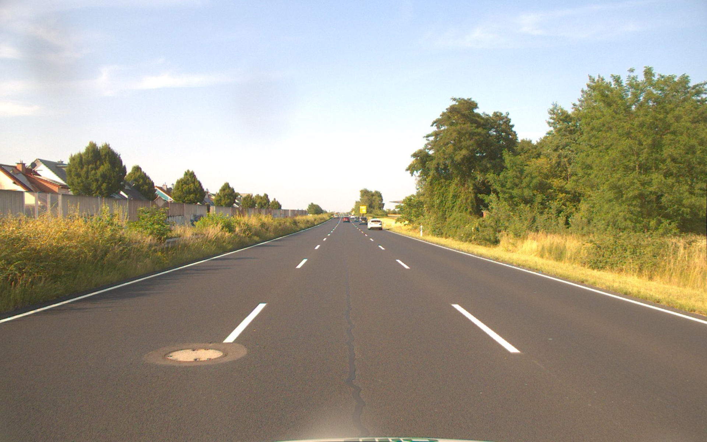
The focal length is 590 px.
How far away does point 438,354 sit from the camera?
22.2 ft

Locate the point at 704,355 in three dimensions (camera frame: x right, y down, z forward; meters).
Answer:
(4.02, 1.54, 6.94)

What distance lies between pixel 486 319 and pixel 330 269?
925 centimetres

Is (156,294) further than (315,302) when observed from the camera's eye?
Yes

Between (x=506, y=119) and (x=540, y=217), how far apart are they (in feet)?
57.0

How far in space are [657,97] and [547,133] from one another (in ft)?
66.6

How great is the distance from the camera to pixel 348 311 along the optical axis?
32.8 feet

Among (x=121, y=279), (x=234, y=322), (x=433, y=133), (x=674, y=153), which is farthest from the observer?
(x=433, y=133)

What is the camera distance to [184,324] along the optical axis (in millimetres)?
8691

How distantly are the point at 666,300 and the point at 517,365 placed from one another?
700cm

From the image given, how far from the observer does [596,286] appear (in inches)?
578

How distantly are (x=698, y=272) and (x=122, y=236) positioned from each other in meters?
18.4

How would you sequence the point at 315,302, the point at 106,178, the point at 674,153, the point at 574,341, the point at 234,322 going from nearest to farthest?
the point at 574,341, the point at 234,322, the point at 315,302, the point at 674,153, the point at 106,178

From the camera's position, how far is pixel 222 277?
15.5 meters

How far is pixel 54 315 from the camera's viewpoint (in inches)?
366

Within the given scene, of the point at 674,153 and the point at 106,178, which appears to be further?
the point at 106,178

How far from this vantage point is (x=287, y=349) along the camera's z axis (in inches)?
275

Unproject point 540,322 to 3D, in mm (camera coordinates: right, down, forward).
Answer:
(2724, 1515, 8965)

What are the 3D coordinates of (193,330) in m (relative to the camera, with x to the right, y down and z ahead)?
(-2.33, 1.52, 8.37)

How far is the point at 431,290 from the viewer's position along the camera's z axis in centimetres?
1314

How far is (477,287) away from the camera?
13.8 m

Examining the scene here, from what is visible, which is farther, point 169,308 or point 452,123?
point 452,123

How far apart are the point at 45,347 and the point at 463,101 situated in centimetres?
4658
